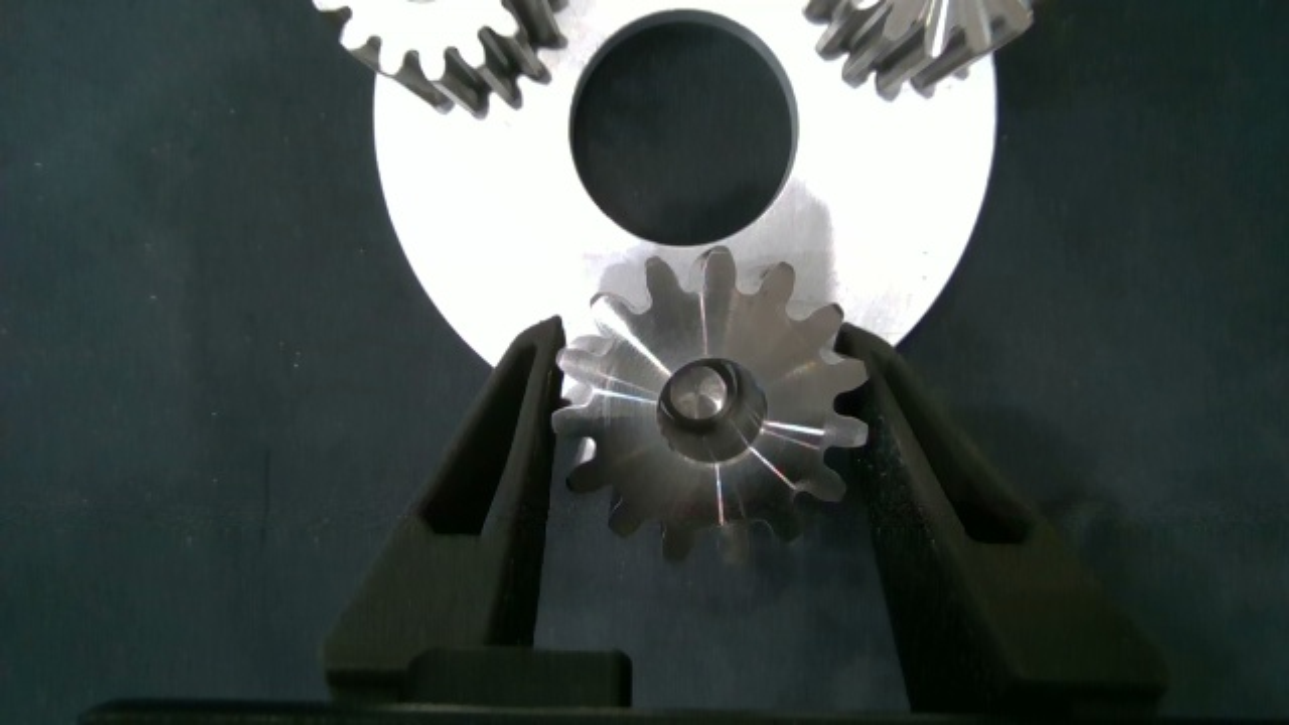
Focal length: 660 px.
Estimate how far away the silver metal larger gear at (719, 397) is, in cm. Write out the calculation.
Actual span ~ 4.8 cm
Edges: (554, 427), (864, 372)
Span in the image = sqrt((864 - 554)**2 + (427 - 372)**2) = 315 px
Depth = focal length * actual span / span in the image = 660 * 4.8 / 315 = 10.1 cm
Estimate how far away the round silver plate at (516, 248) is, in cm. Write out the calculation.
Actual span ~ 13.6 cm
Edges: (386, 190), (991, 157)
Span in the image = sqrt((991 - 386)**2 + (190 - 157)**2) = 606 px
Depth = focal length * actual span / span in the image = 660 * 13.6 / 606 = 14.8 cm
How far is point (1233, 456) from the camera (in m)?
0.16
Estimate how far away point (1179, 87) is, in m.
0.15
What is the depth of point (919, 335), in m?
0.16
